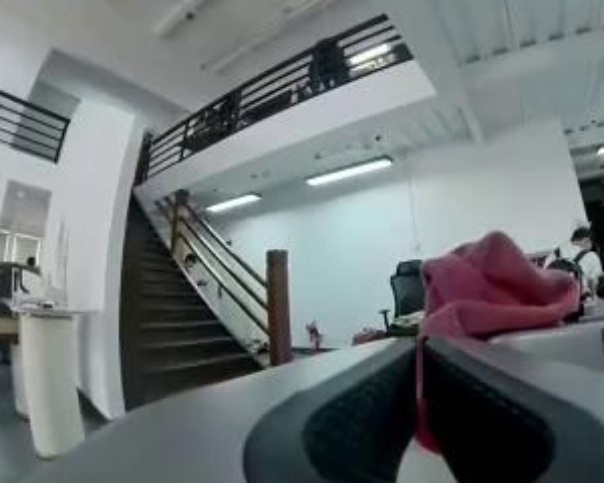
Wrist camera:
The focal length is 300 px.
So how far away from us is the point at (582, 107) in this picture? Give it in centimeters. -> 212.5 centimeters.
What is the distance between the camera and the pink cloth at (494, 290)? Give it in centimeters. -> The pink cloth at (494, 290) sits about 12.0 centimeters away.
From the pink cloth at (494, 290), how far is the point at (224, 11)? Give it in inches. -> Around 220.1 inches, point to point.
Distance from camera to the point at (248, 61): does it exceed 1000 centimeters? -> nope
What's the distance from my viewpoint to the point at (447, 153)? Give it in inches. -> Depth: 120.7 inches.
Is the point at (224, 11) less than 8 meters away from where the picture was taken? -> yep
